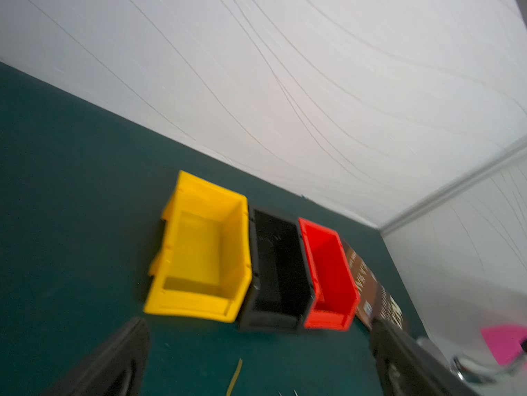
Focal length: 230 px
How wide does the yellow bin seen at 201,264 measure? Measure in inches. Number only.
4.8
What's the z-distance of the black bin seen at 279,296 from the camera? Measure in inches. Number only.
16.8
